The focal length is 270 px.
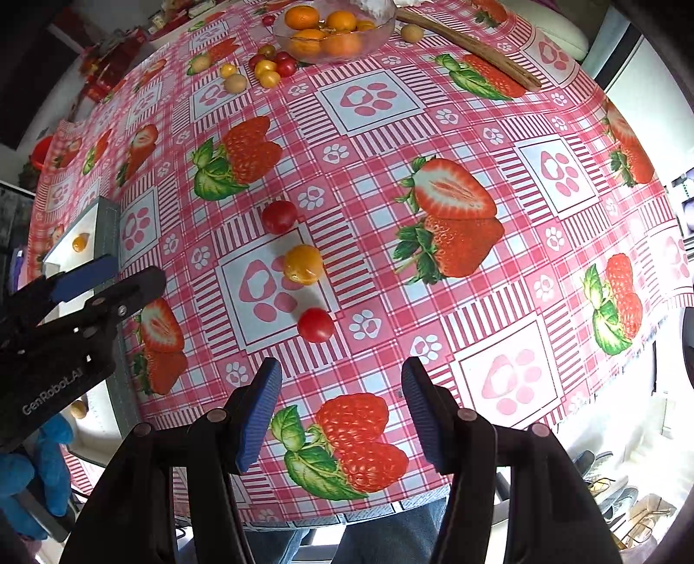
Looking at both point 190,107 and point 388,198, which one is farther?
point 190,107

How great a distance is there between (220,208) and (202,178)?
0.045m

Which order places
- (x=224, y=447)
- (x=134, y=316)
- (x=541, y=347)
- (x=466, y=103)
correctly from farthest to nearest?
(x=134, y=316) > (x=466, y=103) > (x=541, y=347) > (x=224, y=447)

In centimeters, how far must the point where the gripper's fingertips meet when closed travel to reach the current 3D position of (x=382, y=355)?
4.1

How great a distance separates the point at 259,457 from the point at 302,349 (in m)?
0.094

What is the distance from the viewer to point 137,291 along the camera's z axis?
0.329 feet

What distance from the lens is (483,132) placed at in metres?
0.162

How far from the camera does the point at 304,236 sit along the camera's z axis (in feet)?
0.580

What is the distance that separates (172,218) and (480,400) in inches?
11.18

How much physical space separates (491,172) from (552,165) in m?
0.069

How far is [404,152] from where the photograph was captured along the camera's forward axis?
0.171 m

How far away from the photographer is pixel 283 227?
0.546 ft

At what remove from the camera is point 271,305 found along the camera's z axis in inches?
6.92

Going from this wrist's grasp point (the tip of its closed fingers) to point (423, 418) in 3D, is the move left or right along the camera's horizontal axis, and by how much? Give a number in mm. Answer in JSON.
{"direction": "right", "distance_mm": 27}

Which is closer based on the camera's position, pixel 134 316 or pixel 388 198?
pixel 388 198

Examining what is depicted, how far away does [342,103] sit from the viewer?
0.604ft

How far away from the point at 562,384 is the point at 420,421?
0.144 m

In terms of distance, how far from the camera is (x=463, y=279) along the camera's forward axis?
0.516 ft

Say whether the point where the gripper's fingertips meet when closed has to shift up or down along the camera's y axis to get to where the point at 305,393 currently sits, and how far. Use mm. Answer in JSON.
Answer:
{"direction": "down", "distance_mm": 28}

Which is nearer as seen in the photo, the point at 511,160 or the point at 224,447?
the point at 224,447

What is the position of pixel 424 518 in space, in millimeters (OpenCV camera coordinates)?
(65, 171, 145)

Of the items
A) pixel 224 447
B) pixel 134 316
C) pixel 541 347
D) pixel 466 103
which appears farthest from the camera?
pixel 134 316

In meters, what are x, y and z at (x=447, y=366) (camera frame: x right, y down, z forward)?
(0.067, 0.044, 0.154)

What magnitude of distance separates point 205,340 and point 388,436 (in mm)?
148

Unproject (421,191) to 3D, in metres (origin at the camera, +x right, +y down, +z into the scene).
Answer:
(0.055, -0.071, 0.166)

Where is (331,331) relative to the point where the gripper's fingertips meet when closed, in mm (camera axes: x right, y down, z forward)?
(-7, -16, 28)

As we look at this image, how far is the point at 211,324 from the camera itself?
18.2 centimetres
